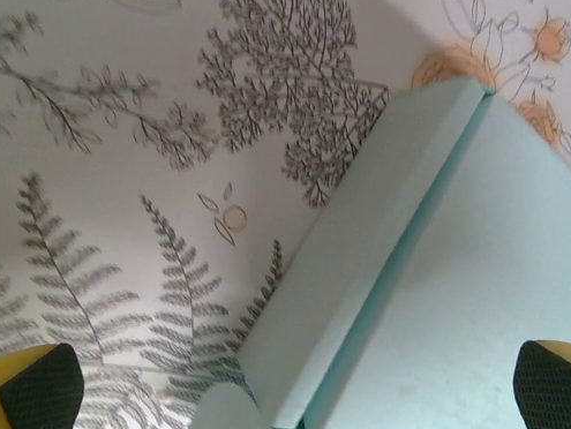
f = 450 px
(1) What's the depth to the point at <434, 295> (cm)? Roughly is fine.
Solution: approx. 12 cm
(2) Compare the depth of the point at <568, 314> and the point at <519, 68>. Which is farther?
Solution: the point at <519, 68>
(3) If I'm looking through this camera, how far away is the point at <30, 175> (cm)? Roughly is fine.
Solution: approx. 12 cm
(4) Give the depth of the point at <55, 202> relative to the camera. Answer in cm. Roughly is fine.
Solution: approx. 12 cm
